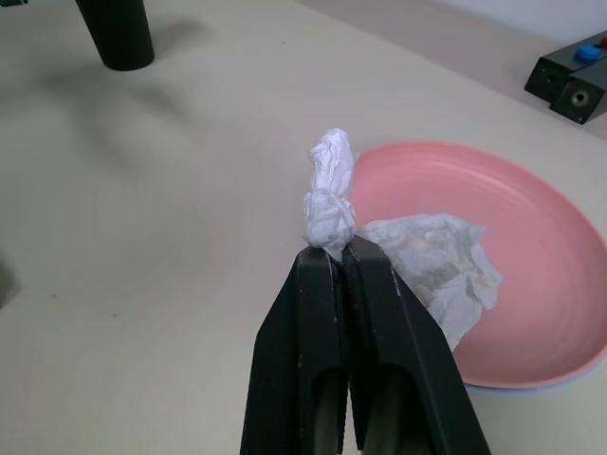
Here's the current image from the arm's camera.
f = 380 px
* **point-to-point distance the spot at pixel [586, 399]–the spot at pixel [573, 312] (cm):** 5.2
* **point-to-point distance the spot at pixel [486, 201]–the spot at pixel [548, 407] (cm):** 15.5
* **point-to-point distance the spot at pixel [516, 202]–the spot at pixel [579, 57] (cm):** 24.6
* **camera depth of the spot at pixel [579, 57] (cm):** 41.4
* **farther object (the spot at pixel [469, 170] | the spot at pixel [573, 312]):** spot at pixel [469, 170]
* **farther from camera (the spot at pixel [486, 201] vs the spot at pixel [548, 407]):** spot at pixel [486, 201]
